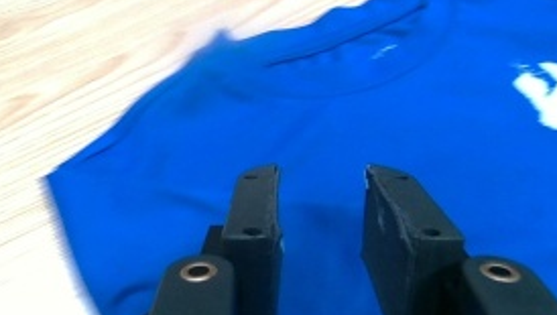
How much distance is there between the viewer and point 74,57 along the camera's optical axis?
22.6 cm

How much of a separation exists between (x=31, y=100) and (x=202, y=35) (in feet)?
0.291

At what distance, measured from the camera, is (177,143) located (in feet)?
0.616

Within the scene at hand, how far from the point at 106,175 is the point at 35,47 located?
0.101m

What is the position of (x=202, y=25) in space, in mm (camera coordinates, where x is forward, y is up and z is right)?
(236, 70, -40)

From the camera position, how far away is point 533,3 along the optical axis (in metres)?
0.233

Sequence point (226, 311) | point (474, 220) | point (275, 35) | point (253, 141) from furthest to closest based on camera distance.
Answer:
point (275, 35), point (253, 141), point (474, 220), point (226, 311)

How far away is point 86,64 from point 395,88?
0.152 metres

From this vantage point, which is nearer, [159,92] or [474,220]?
[474,220]

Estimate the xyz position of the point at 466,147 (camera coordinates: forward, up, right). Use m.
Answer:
(0.182, 0.004, 0.078)

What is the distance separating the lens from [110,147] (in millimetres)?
189

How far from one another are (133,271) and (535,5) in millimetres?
234

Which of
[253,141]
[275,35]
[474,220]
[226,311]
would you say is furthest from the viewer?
[275,35]

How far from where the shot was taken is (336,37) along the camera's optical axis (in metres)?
0.223

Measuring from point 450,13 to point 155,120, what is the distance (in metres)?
0.158

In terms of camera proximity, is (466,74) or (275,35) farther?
(275,35)

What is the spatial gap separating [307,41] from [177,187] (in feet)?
0.329

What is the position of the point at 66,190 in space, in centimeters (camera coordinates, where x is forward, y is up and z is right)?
(17.6, -1.3, -8.6)

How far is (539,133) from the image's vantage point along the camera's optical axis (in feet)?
0.607

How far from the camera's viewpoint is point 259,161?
0.182 meters

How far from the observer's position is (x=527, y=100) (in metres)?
0.195

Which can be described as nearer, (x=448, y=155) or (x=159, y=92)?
(x=448, y=155)

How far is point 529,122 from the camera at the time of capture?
188 millimetres
